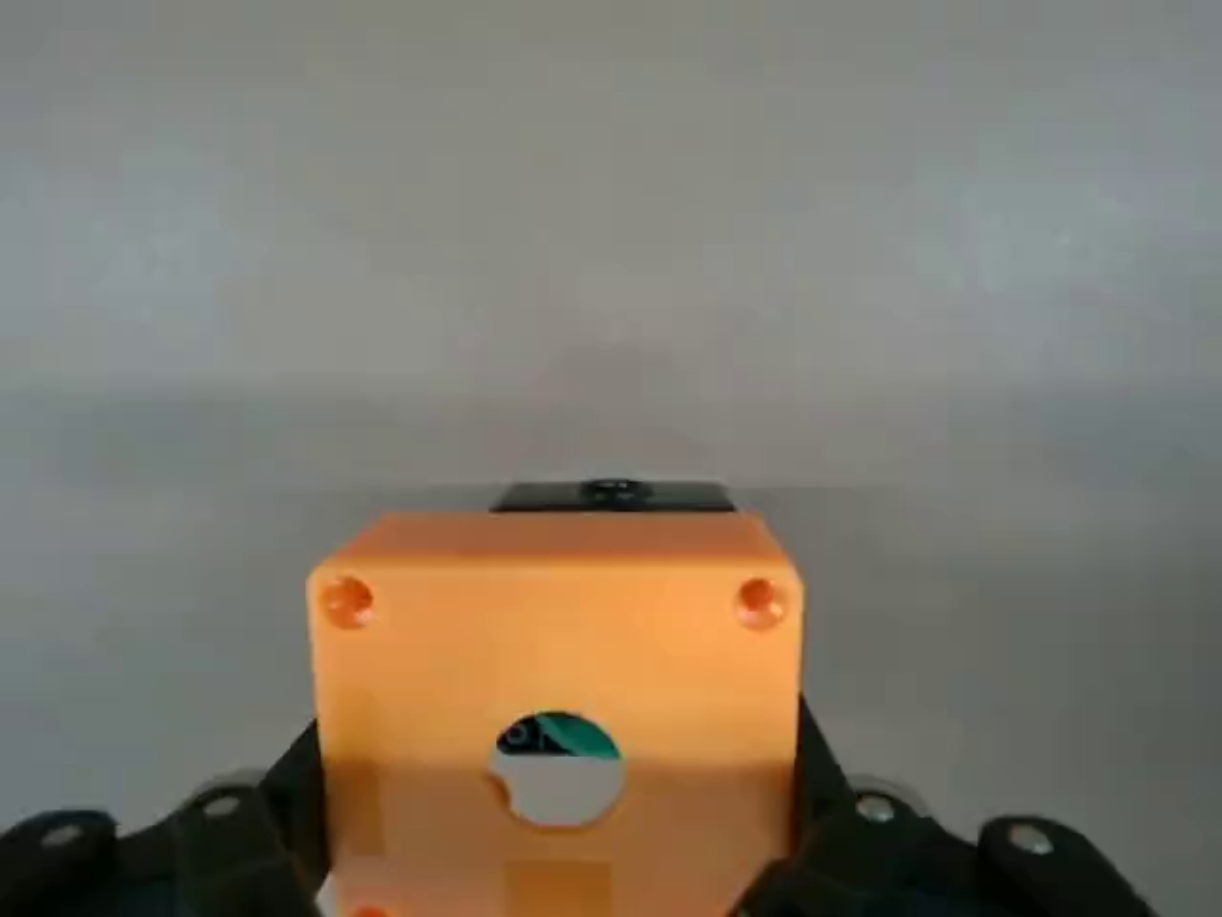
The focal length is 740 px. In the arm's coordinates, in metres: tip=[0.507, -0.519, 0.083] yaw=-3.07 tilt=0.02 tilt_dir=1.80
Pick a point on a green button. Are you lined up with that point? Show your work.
Green button: pixel (558, 738)
Spot straight below the gripper: (575, 709)
Error right in the image ≈ -0.003 m
Error up in the image ≈ -0.004 m
Image right, in the arm's axes = (cos(yaw), sin(yaw)) = (cos(-3.07), sin(-3.07)) = (-0.997, -0.072)
Image up, in the arm's axes = (-sin(yaw), cos(yaw)) = (0.072, -0.997)
Move = error right × image right + error up × image up = -0.003 × (-0.997, -0.072) + (-0.004) × (0.072, -0.997) = (0.003, 0.004) m
Target = tip + move = (0.507, -0.519) + (0.003, 0.004) = (0.510, -0.515) m
Length of the move = √(0.003² + 0.004²) = 0.005 m
Lined up (within 0.02 m)? 0.005 < 0.02, so yes
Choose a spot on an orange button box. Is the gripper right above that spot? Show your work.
Orange button box: pixel (556, 660)
Spot straight below the gripper: (575, 709)
Error right in the image ≈ 0.000 m
Error up in the image ≈ 0.027 m
Image right, in the arm's axes = (cos(yaw), sin(yaw)) = (cos(-3.07), sin(-3.07)) = (-0.997, -0.072)
Image up, in the arm's axes = (-sin(yaw), cos(yaw)) = (0.072, -0.997)
Move = error right × image right + error up × image up = 0.000 × (-0.997, -0.072) + 0.027 × (0.072, -0.997) = (0.002, -0.027) m
Target = tip + move = (0.507, -0.519) + (0.002, -0.027) = (0.509, -0.546) m
Length of the move = √(0.002² + (-0.027)²) = 0.027 m
Lined up (within 0.02 m)? 0.027 ≥ 0.02, so no
